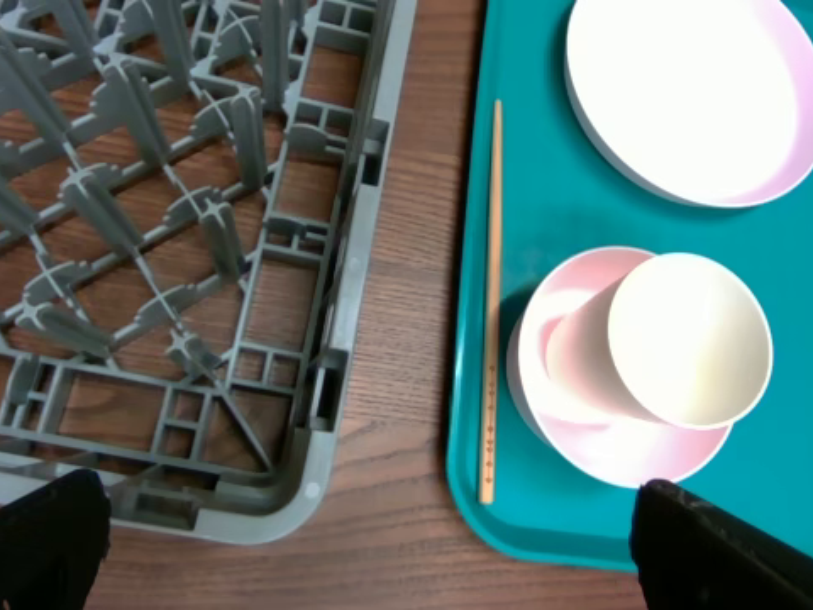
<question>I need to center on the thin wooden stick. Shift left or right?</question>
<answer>Right.</answer>
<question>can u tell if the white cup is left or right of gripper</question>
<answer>Right.</answer>
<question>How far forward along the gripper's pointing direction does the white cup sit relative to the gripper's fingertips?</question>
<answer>0.127 m.</answer>
